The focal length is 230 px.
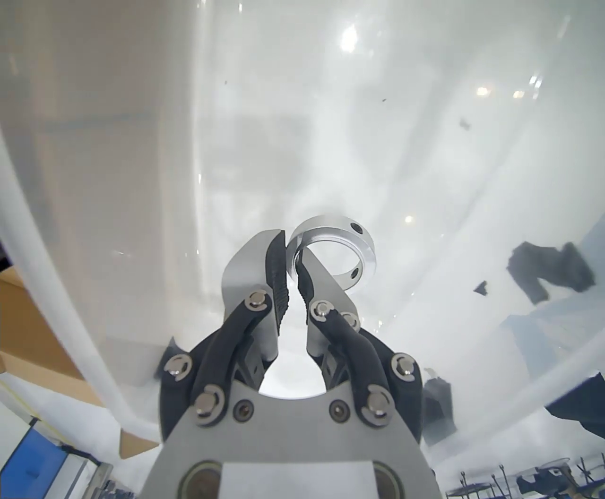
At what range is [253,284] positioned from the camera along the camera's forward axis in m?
0.098

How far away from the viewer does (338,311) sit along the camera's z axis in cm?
9.2

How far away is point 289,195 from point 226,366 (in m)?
0.106

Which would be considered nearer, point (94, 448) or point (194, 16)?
point (194, 16)

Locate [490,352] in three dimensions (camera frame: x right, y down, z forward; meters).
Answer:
(0.106, 0.054, 0.115)

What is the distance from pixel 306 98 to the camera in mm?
115

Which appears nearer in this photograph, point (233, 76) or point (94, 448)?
point (233, 76)

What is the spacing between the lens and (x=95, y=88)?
2.96 inches

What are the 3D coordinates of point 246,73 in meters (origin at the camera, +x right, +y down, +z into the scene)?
(-0.024, -0.090, 0.110)

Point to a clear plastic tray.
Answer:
[142,199]

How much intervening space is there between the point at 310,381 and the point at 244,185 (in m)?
0.245

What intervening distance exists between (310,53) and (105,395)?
0.712 feet

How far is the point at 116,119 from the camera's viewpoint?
8.9 centimetres

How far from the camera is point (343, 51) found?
10.3 centimetres

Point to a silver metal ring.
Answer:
[341,250]

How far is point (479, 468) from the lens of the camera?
7.000 feet

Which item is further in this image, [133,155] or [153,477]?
[133,155]

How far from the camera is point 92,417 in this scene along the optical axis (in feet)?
7.740

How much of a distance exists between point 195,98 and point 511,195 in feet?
0.643
